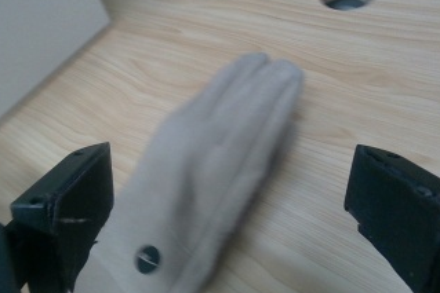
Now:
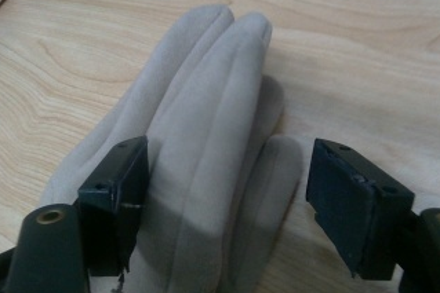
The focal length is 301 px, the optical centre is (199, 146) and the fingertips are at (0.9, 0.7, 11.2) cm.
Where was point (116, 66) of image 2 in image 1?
[187, 79]
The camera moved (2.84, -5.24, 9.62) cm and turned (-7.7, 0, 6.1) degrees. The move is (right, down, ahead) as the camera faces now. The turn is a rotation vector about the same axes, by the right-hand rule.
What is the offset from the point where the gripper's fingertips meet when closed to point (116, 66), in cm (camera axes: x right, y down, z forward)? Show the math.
Same point in image 1: (187, 79)
Lens distortion: small
Without the rotation = (187, 79) rotated by (7.7, 0, -6.1) degrees = (177, 37)
Disparity in x = 177 − 116 = 61 px
Pixels from centre = 177 − 199 = -22 px
Depth = (focal length × move right − pixels from centre × move ahead) / disparity = (301 × 2.84 − (-22) × 9.62) / 61 = (854.84 − (-211.64)) / 61 = 1066.48 / 61 = 17.5 cm
Right of the camera = (x − centre x) × depth / focal length = (116 − 199) × 17.5 / 301 = -4.8 cm
Down from the camera = (y − centre y) × depth / focal length = (66 − 146) × 17.5 / 301 = -4.7 cm
From the fingertips = (right, down, depth) − fingertips = (-4.8, -4.7, 17.5) − (0.9, 0.7, 11.2) = (-5.7, -5.4, 6.3) cm
If I closed now, would that point be between the fingertips? no
